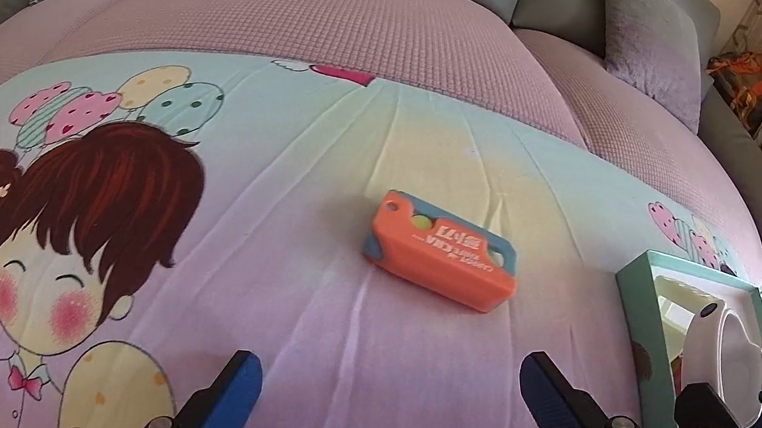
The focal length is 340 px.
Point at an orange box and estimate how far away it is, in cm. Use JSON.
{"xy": [428, 247], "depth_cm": 14.1}
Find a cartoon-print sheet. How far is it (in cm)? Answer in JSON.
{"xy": [148, 217], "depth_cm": 12.9}
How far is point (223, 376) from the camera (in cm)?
9.0
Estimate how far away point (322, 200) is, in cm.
16.0
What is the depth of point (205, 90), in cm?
18.2
